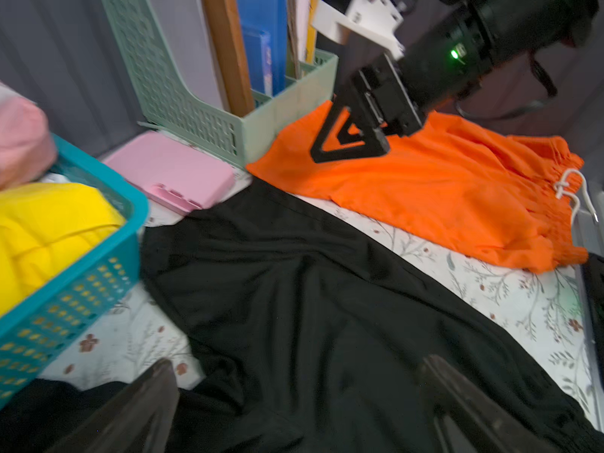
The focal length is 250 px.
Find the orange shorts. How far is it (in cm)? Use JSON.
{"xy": [442, 188], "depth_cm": 42.8}
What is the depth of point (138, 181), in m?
0.37
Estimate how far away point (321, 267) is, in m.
0.32
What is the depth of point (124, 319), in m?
0.27
